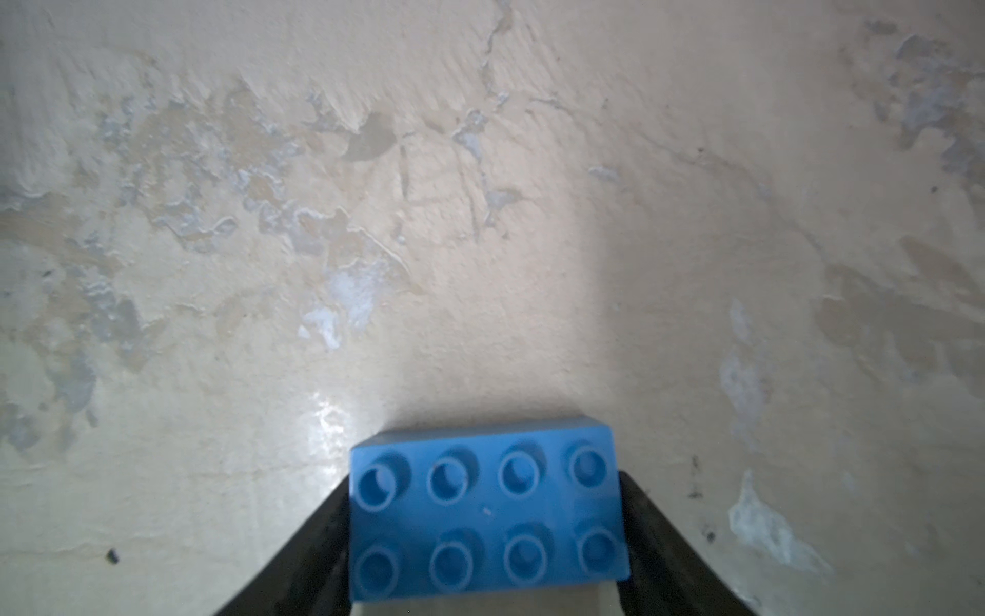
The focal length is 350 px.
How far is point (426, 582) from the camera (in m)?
0.074
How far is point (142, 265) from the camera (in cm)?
11.1
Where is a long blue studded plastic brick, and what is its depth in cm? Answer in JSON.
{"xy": [490, 507], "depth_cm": 7.7}
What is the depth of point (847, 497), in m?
0.098
